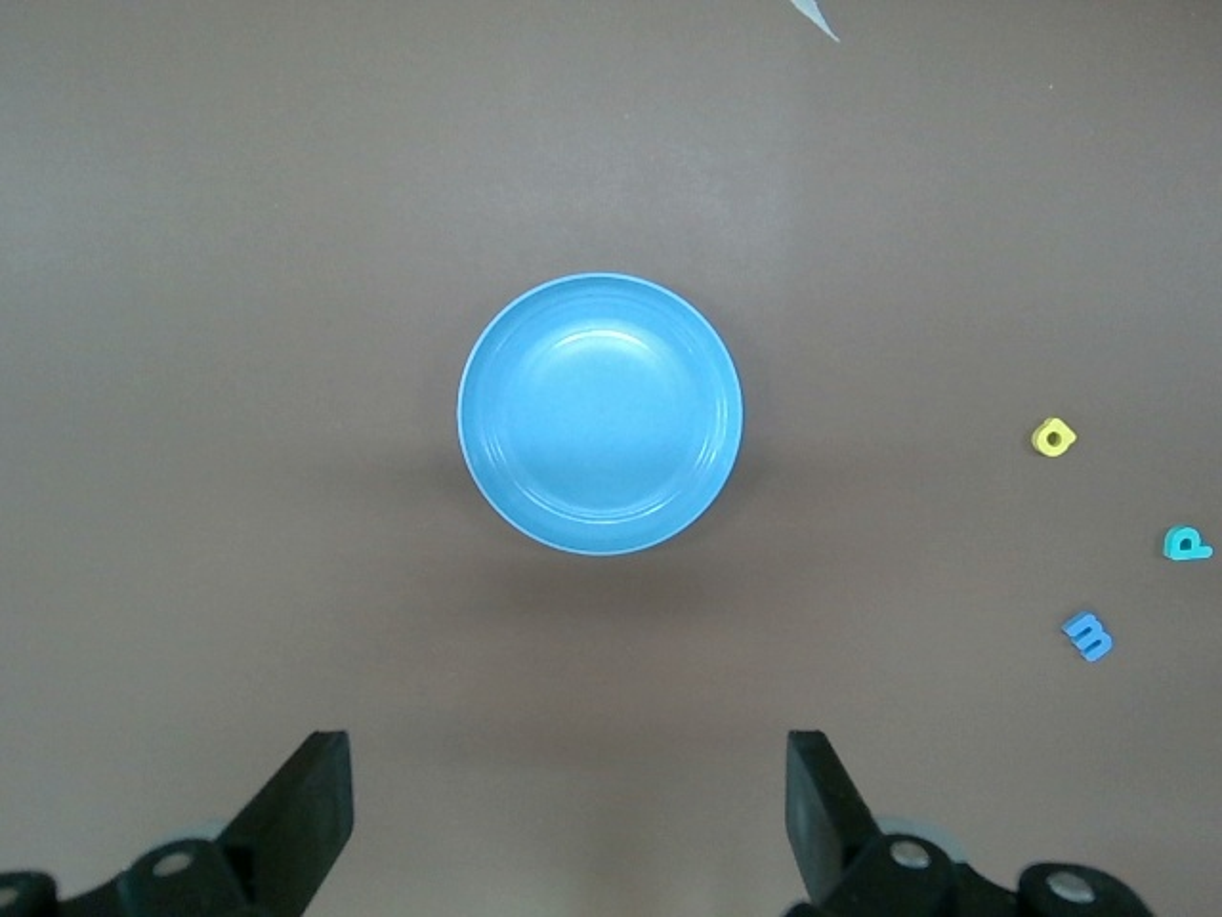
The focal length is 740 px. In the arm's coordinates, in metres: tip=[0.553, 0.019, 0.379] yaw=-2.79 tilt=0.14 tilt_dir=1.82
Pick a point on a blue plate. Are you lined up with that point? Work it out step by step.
Blue plate: at (600, 396)
Where the gripper would land: (610, 432)
Gap right in the picture ≈ -0.007 m
Gap up in the picture ≈ 0.025 m
Picture right, in the arm's axes = (cos(yaw), sin(yaw)) = (cos(-2.79), sin(-2.79)) = (-0.939, -0.344)
Picture up, in the arm's axes = (-sin(yaw), cos(yaw)) = (0.344, -0.939)
Move = gap right × picture right + gap up × picture up = -0.007 × (-0.939, -0.344) + 0.025 × (0.344, -0.939) = (0.015, -0.021) m
Target = tip + move = (0.553, 0.019) + (0.015, -0.021) = (0.568, -0.002) m
Distance to move = √(0.015² + (-0.021)²) = 0.026 m
Lined up (within 0.02 m)? 0.026 ≥ 0.02, so no
